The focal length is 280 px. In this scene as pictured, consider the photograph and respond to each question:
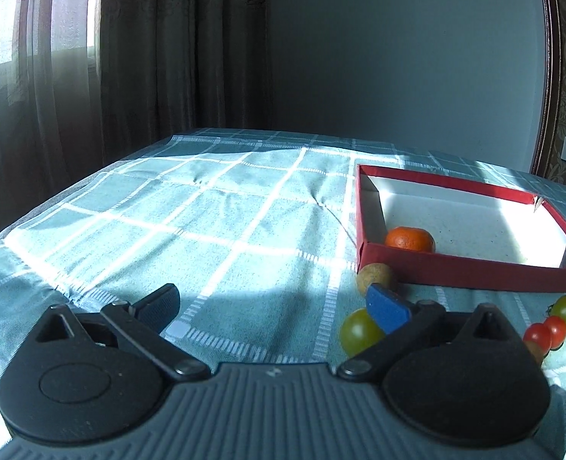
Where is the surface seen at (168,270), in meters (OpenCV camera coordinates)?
(-0.093, 0.034, 0.218)

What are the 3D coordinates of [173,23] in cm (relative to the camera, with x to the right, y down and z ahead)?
(-33.1, -62.8, 65.1)

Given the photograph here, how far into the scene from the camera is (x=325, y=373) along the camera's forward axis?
2.40 inches

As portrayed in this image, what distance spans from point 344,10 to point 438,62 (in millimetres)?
457

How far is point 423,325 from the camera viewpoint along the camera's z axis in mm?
81

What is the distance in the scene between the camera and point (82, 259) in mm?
216

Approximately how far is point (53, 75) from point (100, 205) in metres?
0.564

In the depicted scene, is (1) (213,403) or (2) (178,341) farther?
(2) (178,341)

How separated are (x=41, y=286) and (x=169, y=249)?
0.427 ft

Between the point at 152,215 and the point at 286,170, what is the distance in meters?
0.206

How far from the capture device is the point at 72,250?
22.6cm

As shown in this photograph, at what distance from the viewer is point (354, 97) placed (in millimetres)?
1101

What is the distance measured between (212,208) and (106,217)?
129 mm

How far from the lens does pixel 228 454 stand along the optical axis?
0.120ft

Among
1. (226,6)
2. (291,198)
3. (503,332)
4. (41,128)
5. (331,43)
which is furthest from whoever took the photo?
(331,43)

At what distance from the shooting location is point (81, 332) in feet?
0.220

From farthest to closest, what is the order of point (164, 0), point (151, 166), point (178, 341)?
point (164, 0)
point (151, 166)
point (178, 341)

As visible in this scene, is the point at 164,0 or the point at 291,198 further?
the point at 164,0

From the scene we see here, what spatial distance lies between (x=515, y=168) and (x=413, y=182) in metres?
0.966

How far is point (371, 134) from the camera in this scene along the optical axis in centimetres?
114.6

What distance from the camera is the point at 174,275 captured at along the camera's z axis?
21.4 centimetres

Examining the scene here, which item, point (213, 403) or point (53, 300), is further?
point (53, 300)

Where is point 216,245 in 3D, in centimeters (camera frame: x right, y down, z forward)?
(-6.0, 1.4, 25.1)
